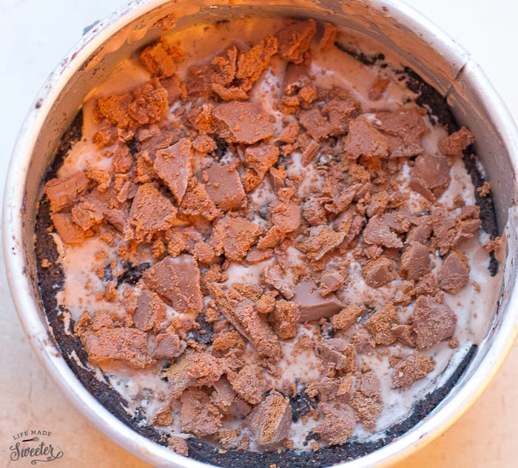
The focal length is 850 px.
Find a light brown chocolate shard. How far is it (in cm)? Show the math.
Position in the image: (246, 319)
Edges: (213, 283), (280, 358)
Apparent size = √((280 - 213)² + (358 - 283)²) = 101 px
Physical size ≈ 4.4 cm
Depth = focal length · physical size / apparent size = 850 · 4.4 / 101 = 37.0 cm
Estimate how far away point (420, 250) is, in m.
0.375
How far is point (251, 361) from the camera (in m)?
0.377
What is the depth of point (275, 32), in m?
0.388
